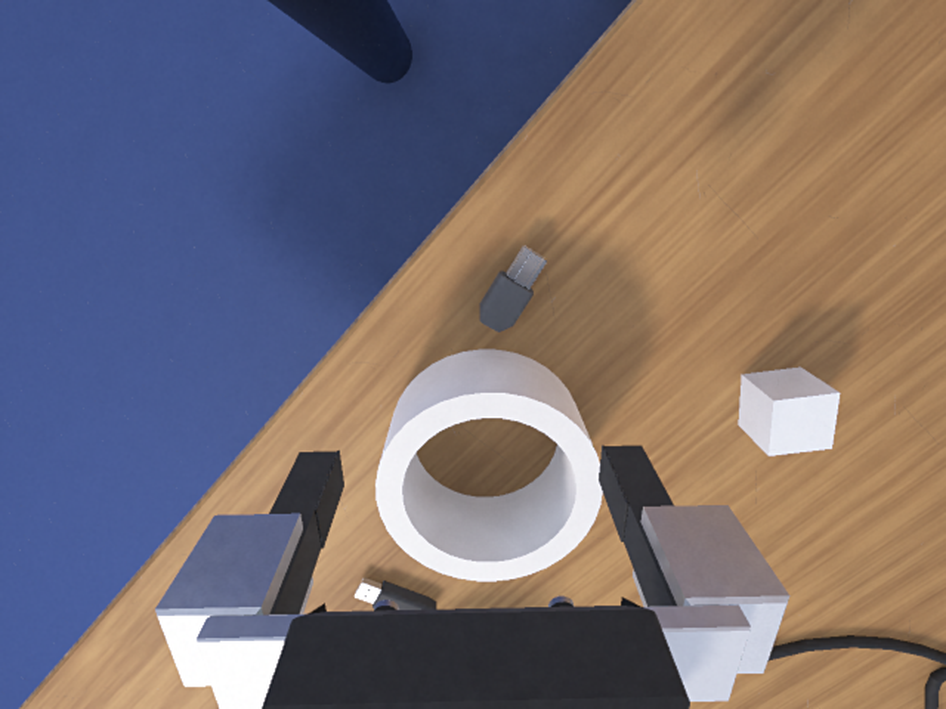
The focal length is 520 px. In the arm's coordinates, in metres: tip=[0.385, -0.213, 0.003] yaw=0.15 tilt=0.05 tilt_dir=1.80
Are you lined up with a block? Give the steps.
Block: at (788, 411)
Going straight down, the gripper lands at: (470, 408)
Gap right in the image ≈ 0.143 m
Gap up in the image ≈ -0.015 m
Image right, in the arm's axes = (cos(yaw), sin(yaw)) = (cos(0.15), sin(0.15)) = (0.989, 0.149)
Image up, in the arm's axes = (-sin(yaw), cos(yaw)) = (-0.149, 0.989)
Move = gap right × image right + gap up × image up = 0.143 × (0.989, 0.149) + (-0.015) × (-0.149, 0.989) = (0.144, 0.006) m
Target = tip + move = (0.385, -0.213) + (0.144, 0.006) = (0.529, -0.207) m
Length of the move = √(0.144² + 0.006²) = 0.144 m
Lined up (within 0.02 m)? 0.144 ≥ 0.02, so no
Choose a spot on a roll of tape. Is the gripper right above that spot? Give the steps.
Roll of tape: at (492, 522)
Going straight down, the gripper lands at: (470, 408)
Gap right in the image ≈ 0.010 m
Gap up in the image ≈ -0.080 m
Image right, in the arm's axes = (cos(yaw), sin(yaw)) = (cos(0.15), sin(0.15)) = (0.989, 0.149)
Image up, in the arm's axes = (-sin(yaw), cos(yaw)) = (-0.149, 0.989)
Move = gap right × image right + gap up × image up = 0.010 × (0.989, 0.149) + (-0.080) × (-0.149, 0.989) = (0.022, -0.078) m
Target = tip + move = (0.385, -0.213) + (0.022, -0.078) = (0.407, -0.291) m
Length of the move = √(0.022² + (-0.078)²) = 0.081 m
Lined up (within 0.02 m)? 0.081 ≥ 0.02, so no
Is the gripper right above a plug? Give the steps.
Plug: at (512, 291)
Going straight down, the gripper lands at: (470, 408)
Gap right in the image ≈ 0.020 m
Gap up in the image ≈ 0.038 m
Image right, in the arm's axes = (cos(yaw), sin(yaw)) = (cos(0.15), sin(0.15)) = (0.989, 0.149)
Image up, in the arm's axes = (-sin(yaw), cos(yaw)) = (-0.149, 0.989)
Move = gap right × image right + gap up × image up = 0.020 × (0.989, 0.149) + 0.038 × (-0.149, 0.989) = (0.014, 0.041) m
Target = tip + move = (0.385, -0.213) + (0.014, 0.041) = (0.399, -0.172) m
Length of the move = √(0.014² + 0.041²) = 0.043 m
Lined up (within 0.02 m)? 0.043 ≥ 0.02, so no
